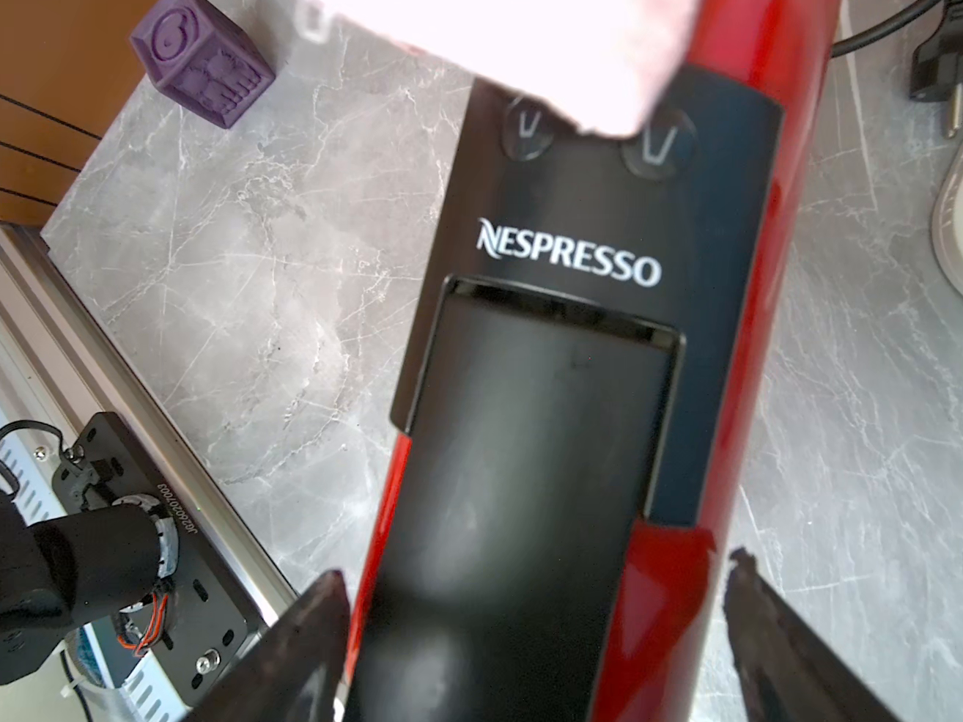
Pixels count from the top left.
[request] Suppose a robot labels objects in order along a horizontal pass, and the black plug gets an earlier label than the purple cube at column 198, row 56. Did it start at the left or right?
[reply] Right.
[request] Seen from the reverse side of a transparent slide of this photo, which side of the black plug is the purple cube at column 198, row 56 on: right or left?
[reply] Right.
